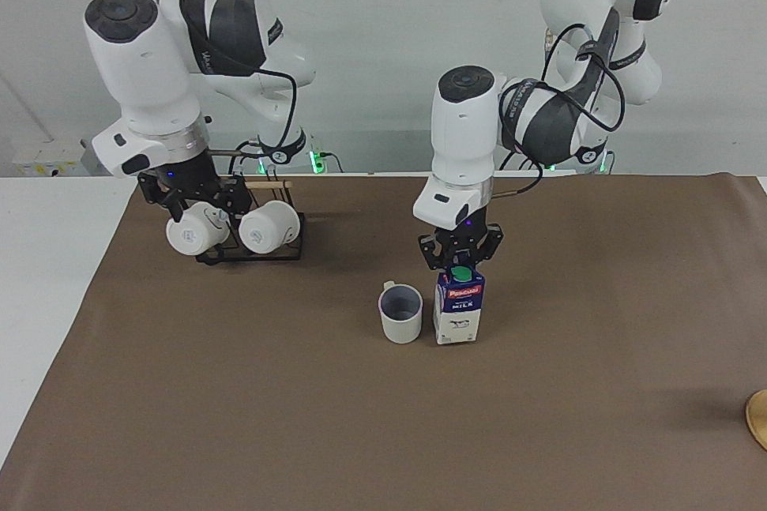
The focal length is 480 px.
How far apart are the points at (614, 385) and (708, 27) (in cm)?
135.0
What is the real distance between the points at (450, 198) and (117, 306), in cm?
77.7
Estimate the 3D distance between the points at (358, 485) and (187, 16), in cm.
72.0
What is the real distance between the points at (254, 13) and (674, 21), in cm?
150.0
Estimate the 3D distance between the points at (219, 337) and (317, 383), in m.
0.228
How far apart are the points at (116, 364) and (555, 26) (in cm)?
98.5
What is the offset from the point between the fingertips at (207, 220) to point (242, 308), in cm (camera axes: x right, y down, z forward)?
-3.6, 15.9, 23.3
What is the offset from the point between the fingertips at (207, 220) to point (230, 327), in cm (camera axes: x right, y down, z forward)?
-5.0, 19.5, 20.4
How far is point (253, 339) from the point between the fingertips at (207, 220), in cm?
28.8
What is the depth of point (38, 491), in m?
0.792
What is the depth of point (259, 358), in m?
0.942
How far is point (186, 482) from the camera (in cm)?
80.8
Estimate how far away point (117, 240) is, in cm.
110.5
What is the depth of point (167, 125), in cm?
57.1
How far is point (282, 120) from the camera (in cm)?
120.7
